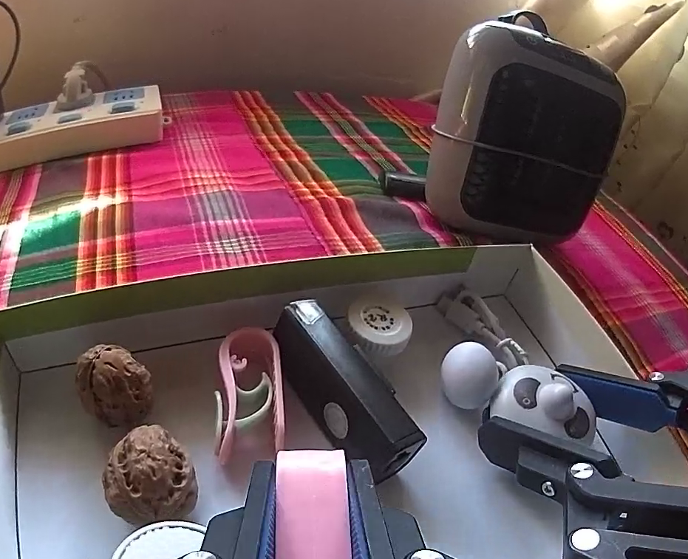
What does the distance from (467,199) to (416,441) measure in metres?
0.165

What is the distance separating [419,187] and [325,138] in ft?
0.333

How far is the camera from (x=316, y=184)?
0.972 ft

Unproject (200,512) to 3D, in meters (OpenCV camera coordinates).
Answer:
(-0.044, 0.072, 0.123)

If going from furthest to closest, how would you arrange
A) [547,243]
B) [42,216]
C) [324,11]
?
[324,11] > [547,243] > [42,216]

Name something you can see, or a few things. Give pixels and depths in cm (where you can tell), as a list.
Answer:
- pink clip [250, 396]: 14.5 cm
- white round disc [154, 555]
- cream power strip [21, 142]: 25.9 cm
- white round cap [380, 324]: 17.5 cm

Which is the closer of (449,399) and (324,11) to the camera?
(449,399)

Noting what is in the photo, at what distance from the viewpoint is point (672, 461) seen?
0.176 metres

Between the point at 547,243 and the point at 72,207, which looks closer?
the point at 72,207

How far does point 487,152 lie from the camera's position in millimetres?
238

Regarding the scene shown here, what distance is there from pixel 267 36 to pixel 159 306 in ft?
1.292

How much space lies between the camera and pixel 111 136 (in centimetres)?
29.0

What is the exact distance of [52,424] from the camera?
0.132 metres

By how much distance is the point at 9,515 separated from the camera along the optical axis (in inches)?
3.90

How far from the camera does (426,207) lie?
11.76 inches

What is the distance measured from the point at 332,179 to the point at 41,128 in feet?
0.704

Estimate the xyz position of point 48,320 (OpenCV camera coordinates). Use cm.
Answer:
(-10.4, 1.1, 13.7)

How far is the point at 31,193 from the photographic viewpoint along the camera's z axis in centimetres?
24.4
